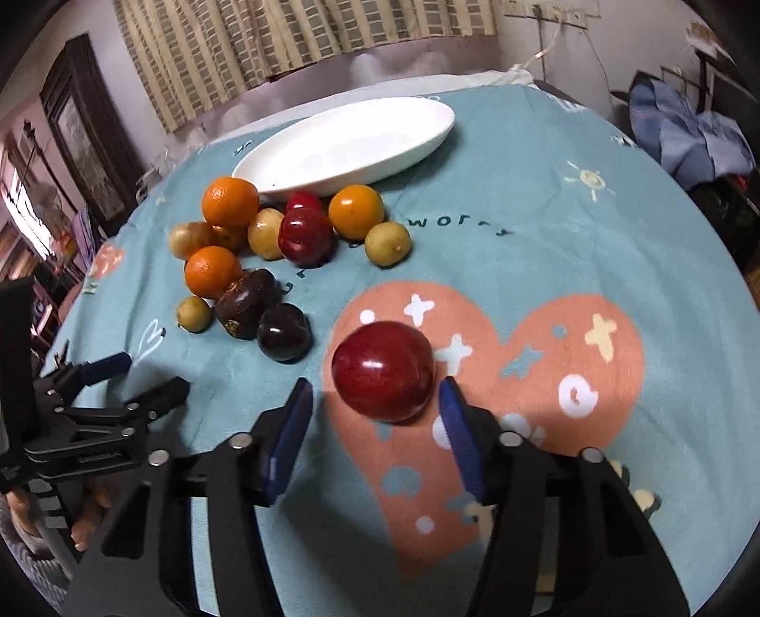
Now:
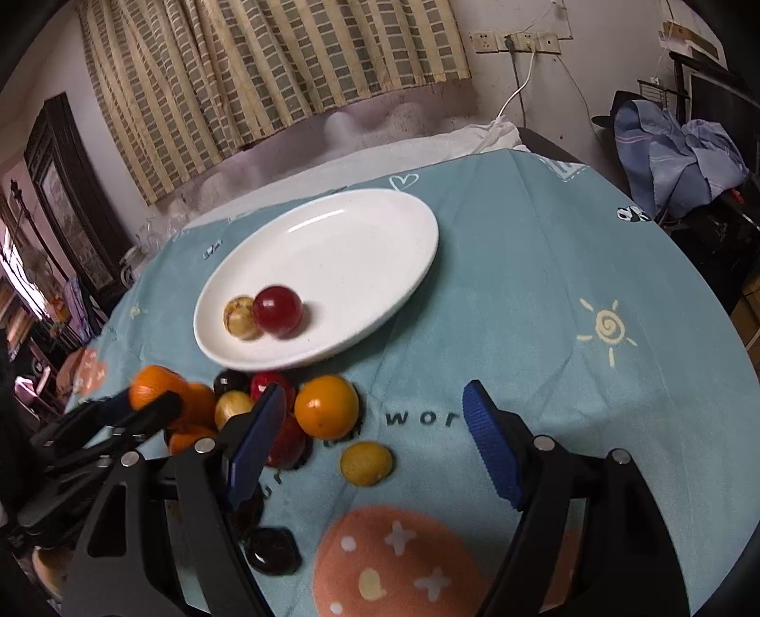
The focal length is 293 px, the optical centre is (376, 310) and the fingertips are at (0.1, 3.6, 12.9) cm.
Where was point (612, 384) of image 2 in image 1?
[595, 209]
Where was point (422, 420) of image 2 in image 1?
[439, 223]
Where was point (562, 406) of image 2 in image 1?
[554, 215]
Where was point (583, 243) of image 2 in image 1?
[575, 141]
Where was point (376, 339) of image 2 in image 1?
[400, 178]
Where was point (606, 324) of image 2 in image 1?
[589, 177]
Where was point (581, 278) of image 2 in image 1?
[570, 156]
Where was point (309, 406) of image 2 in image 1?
[342, 204]
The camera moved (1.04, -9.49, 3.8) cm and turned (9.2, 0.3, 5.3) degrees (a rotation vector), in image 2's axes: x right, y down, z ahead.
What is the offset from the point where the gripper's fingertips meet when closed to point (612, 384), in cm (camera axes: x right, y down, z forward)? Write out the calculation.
Match in image 1: (595, 209)
Lens distortion: too large to triangulate
Depth by eye ≈ 11.6 cm
Right of the camera ≈ 12.7 cm
Down from the camera ≈ 4.0 cm
Offset = (right, down, depth) - fingertips = (12.7, 4.0, 11.6) - (0.1, 3.6, 12.9) = (12.6, 0.4, -1.3) cm
Is that point where the fingertips would close? no
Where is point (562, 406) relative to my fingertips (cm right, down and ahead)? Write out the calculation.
Match in image 1: (554, 215)
Lens distortion: too large to triangulate
Depth by eye ≈ 12.5 cm
Right of the camera ≈ 9.8 cm
Down from the camera ≈ 5.1 cm
Offset = (right, down, depth) - fingertips = (9.8, 5.1, 12.5) - (0.1, 3.6, 12.9) = (9.7, 1.5, -0.4) cm
Is that point where the fingertips would close? no
